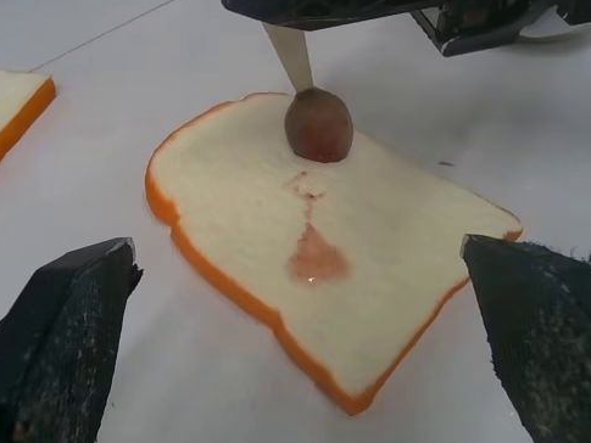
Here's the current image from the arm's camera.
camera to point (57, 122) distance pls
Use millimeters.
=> That's 238 millimeters.
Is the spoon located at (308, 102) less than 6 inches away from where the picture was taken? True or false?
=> false
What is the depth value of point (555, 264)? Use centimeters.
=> The camera is 7.9 centimeters from point (555, 264).
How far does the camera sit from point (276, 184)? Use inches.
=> Depth: 8.0 inches.
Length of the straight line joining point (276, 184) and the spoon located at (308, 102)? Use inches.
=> I get 1.4 inches.
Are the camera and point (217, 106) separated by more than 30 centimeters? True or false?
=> false
